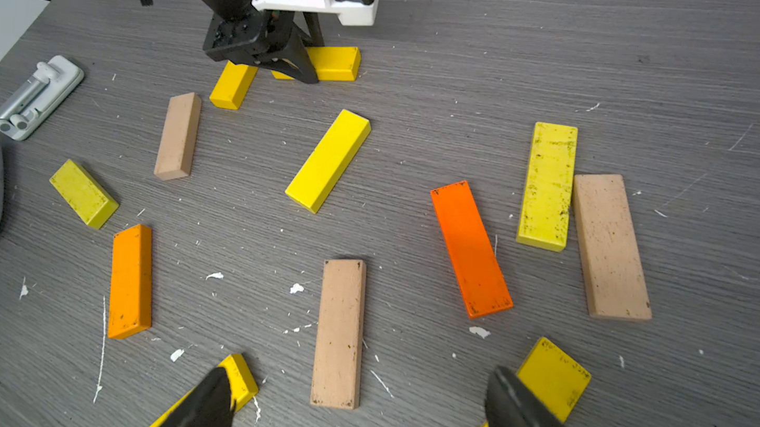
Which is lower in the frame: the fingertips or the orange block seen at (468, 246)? The fingertips.
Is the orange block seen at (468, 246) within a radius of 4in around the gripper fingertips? No.
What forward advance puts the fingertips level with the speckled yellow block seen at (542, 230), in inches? 5in.
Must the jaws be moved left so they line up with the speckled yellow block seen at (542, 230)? No.
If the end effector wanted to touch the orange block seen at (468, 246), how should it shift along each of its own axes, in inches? 3in right, 2in down and 5in forward.
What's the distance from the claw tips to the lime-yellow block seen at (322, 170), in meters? 0.21m.
